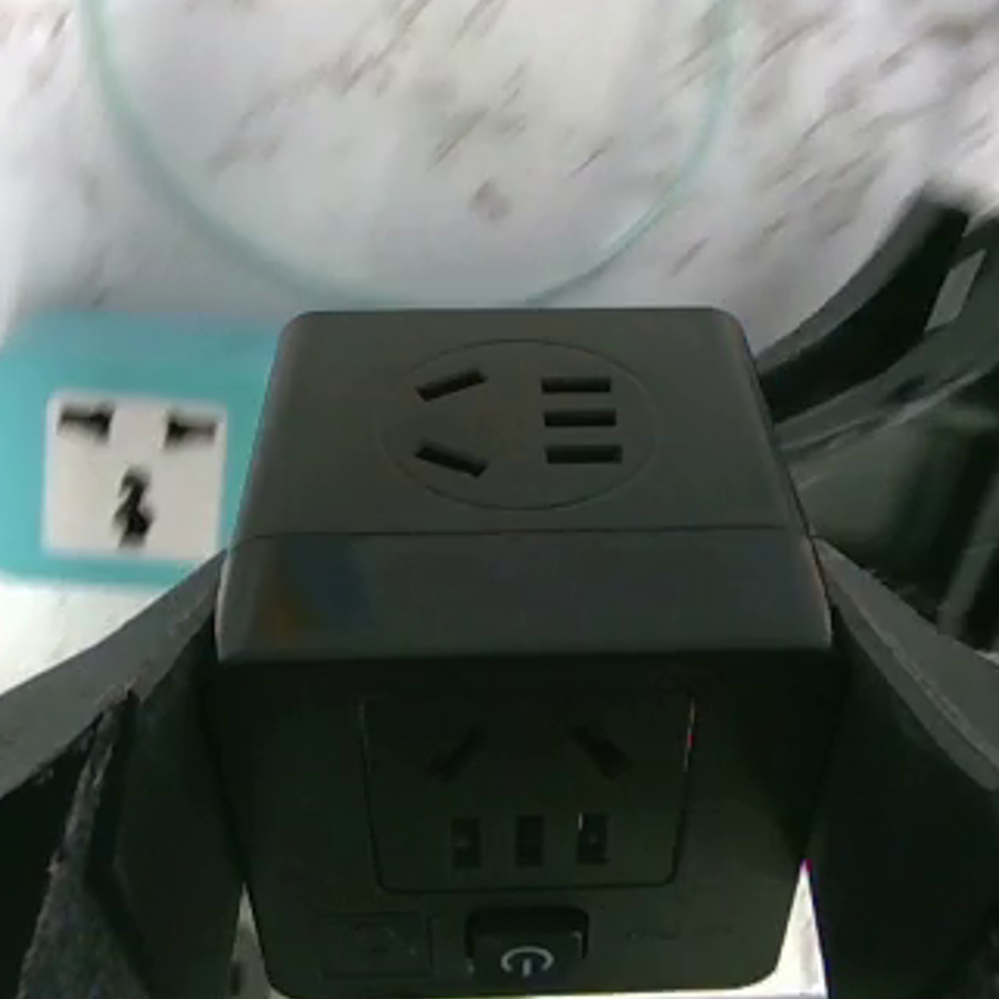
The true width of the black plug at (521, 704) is 54 mm.
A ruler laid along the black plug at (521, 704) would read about 78 mm.
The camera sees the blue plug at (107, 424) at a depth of 241 mm.
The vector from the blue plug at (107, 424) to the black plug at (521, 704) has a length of 159 mm.
